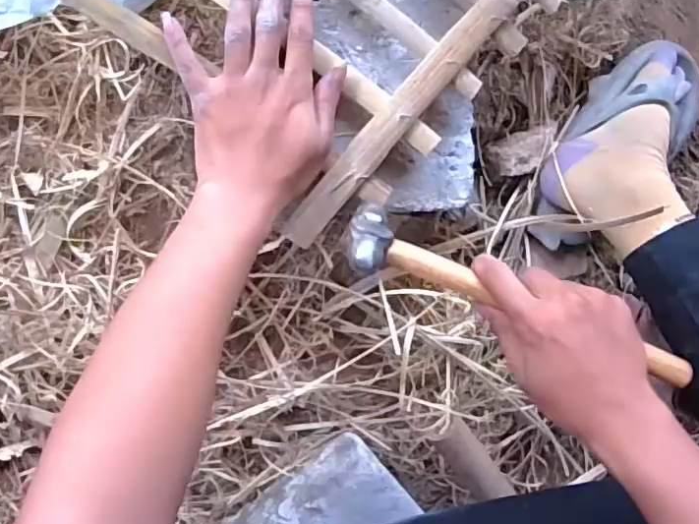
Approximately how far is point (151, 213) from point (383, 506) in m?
0.333

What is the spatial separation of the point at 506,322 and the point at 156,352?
0.215 m

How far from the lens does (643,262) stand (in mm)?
498

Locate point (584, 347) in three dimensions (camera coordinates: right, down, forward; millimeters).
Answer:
(145, 50, 350)

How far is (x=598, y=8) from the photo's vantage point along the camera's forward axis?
539 mm

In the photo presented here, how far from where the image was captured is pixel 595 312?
358 mm

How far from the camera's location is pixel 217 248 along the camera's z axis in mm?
357

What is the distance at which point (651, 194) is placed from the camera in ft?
1.616

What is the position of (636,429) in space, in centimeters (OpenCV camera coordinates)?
(18.0, 10.1, 33.6)

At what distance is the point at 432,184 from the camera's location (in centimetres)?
49.8

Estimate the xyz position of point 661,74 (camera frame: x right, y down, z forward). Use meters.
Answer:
(0.322, -0.201, 0.546)

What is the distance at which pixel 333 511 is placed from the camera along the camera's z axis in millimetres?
506

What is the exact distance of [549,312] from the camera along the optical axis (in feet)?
1.153

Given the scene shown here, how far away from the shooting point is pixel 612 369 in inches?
13.72

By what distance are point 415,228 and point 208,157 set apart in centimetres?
22.3

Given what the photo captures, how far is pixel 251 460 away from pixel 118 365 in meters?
0.313
